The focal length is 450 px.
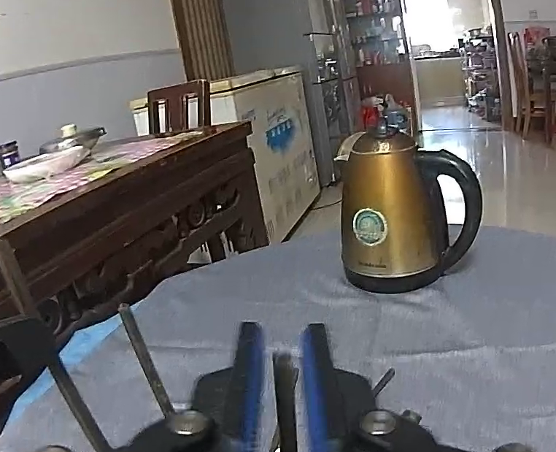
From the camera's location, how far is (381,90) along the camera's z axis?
14.660ft

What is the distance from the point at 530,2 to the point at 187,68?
136.34 inches

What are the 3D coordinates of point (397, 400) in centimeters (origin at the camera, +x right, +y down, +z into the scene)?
(11.9, 17.4, 41.4)

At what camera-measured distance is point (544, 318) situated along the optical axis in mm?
472

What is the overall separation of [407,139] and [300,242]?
317mm

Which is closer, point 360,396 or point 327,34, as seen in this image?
point 360,396

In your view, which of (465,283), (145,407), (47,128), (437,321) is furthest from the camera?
(47,128)

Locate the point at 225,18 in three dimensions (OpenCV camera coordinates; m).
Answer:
(-0.375, -1.488, 2.973)

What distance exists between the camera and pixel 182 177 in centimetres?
86.7

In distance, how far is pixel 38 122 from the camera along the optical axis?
1617mm

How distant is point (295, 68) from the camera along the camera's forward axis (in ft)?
8.616

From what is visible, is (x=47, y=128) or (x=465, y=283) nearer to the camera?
(x=465, y=283)

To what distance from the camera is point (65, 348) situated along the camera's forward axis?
22.80 inches

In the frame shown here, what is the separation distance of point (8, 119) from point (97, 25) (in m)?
0.728

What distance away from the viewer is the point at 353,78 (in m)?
3.995

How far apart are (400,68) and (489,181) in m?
2.070

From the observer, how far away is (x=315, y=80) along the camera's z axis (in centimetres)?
293.8

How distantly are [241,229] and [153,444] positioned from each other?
1.039m

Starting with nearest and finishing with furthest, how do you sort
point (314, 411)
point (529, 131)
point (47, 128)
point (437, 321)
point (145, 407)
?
point (314, 411) → point (145, 407) → point (437, 321) → point (47, 128) → point (529, 131)

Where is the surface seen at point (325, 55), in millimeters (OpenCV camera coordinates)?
(360, -1274, 3190)

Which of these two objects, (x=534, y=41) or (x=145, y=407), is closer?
(x=145, y=407)

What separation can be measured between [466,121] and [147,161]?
14.450 ft

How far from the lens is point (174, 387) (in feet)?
1.606
